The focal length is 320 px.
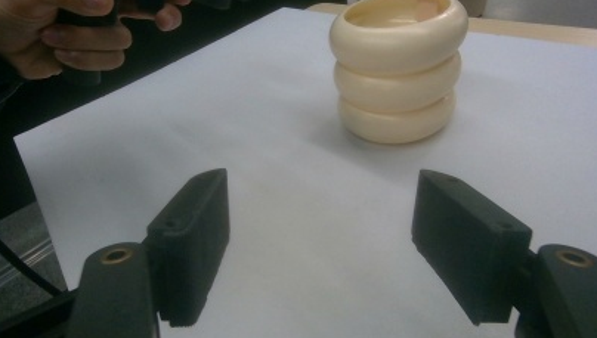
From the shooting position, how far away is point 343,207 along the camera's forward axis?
24.5 cm

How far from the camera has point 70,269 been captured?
0.814 ft

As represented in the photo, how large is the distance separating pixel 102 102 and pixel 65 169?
145 mm

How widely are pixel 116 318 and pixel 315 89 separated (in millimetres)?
350

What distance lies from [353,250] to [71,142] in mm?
374

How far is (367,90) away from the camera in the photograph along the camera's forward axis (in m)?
0.258

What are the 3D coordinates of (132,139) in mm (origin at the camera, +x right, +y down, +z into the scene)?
(-195, -35, 372)

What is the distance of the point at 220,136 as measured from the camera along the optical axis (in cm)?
34.2

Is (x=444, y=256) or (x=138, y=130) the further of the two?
(x=138, y=130)

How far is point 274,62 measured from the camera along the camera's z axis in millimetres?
448

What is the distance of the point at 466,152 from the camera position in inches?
10.37

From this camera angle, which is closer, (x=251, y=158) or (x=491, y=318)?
(x=491, y=318)

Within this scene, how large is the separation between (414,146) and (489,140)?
0.060m

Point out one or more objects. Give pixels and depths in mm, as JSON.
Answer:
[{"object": "cup", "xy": [396, 67], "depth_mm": 233}]

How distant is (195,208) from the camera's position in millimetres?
80

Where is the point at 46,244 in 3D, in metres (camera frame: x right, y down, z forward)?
(-0.928, 0.278, 1.156)

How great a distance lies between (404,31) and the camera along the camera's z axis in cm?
22.0

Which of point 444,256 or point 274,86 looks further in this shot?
point 274,86
